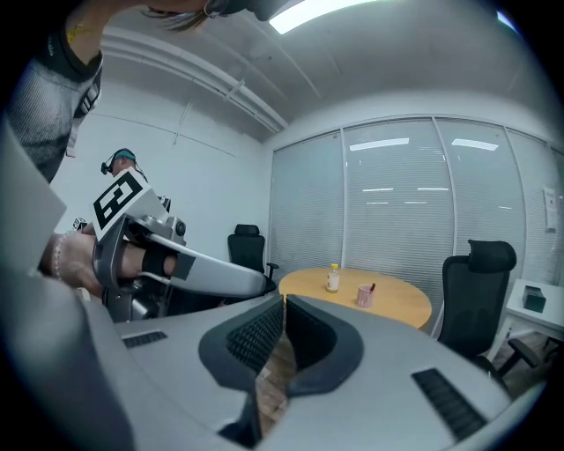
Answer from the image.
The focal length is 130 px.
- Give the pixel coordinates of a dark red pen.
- (372, 288)
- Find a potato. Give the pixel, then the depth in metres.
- I can't find the potato in this picture.
